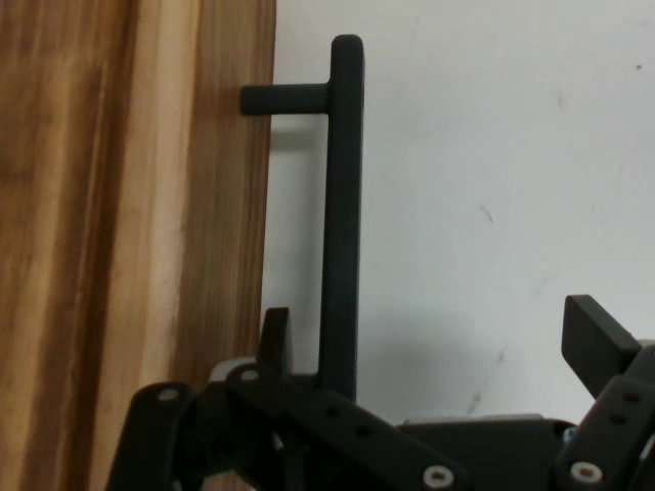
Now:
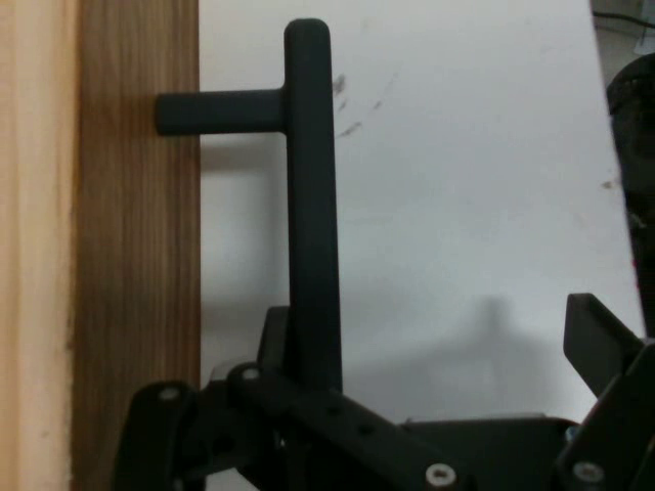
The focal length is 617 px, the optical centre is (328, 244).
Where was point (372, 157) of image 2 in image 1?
out of view
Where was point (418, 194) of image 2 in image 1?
out of view
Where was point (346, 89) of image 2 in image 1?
out of view
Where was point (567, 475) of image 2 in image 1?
on the gripper
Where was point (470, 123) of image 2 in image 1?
out of view
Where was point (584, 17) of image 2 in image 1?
out of view
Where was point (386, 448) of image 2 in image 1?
on the gripper
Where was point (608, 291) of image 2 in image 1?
out of view
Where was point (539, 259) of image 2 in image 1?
out of view
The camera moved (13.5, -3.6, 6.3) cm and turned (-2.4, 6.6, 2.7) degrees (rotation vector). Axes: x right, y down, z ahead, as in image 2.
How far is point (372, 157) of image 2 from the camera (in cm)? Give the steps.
Same point in image 1: out of view, so can't triangulate
Estimated depth ≈ 25.1 cm
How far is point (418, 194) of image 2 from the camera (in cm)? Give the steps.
Same point in image 1: out of view, so can't triangulate
Estimated depth ≈ 24.8 cm
